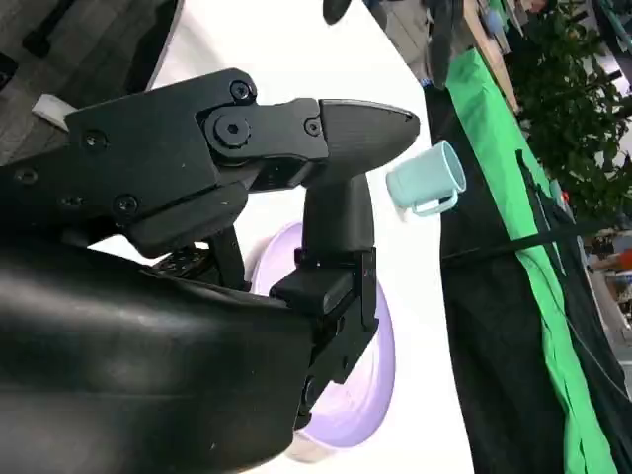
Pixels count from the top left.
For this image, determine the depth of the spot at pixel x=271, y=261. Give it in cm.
30.5 centimetres, roughly.
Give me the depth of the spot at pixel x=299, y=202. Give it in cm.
I'd say 37.4 centimetres.
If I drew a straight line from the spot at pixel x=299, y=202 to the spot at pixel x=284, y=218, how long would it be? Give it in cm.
~3.0 centimetres
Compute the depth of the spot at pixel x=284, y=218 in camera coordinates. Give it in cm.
Close to 35.2 centimetres.
